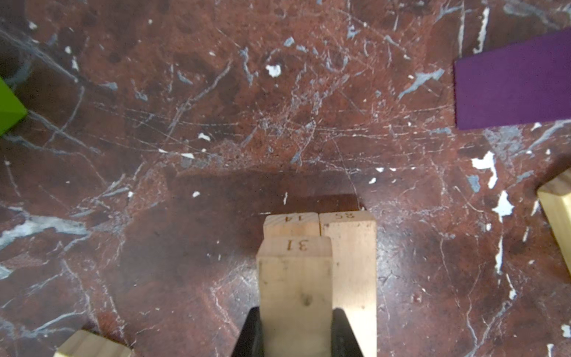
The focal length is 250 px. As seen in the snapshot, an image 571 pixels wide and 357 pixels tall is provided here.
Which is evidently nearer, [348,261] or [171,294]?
[348,261]

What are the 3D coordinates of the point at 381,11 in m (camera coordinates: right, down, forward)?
(0.042, -0.067, 0.105)

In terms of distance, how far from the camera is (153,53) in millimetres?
114

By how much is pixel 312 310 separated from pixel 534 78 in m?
0.115

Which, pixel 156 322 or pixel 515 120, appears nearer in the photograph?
pixel 515 120

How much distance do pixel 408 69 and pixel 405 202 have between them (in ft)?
0.190

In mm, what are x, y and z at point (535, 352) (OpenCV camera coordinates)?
(142, 93, 127)

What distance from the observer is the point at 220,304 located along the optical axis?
5.20 inches

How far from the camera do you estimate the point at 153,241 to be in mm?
128

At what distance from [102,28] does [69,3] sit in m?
0.015

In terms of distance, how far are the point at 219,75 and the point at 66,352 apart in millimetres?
143

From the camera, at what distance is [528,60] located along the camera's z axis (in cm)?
8.7

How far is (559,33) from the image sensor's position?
0.080 metres

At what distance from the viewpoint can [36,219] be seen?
12.9 cm

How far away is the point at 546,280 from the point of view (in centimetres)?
12.0

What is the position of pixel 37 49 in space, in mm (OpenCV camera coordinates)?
(-106, -51, 116)

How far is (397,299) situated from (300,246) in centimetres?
7.8

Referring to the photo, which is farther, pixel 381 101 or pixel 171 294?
pixel 171 294

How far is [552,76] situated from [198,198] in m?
0.151

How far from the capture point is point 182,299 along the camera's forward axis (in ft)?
0.435

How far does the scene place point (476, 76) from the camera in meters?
0.101
